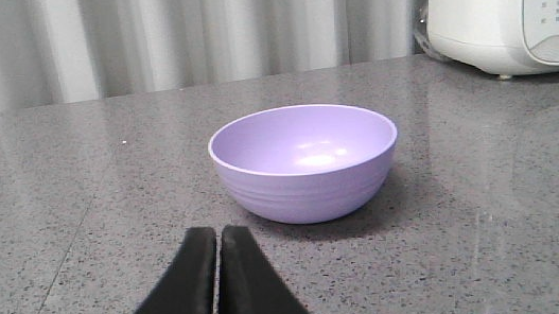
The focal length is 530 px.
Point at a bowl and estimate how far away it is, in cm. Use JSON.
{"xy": [302, 163], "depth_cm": 43.9}
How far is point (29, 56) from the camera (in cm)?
82.6
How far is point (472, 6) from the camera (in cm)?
60.9
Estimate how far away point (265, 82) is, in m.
0.765
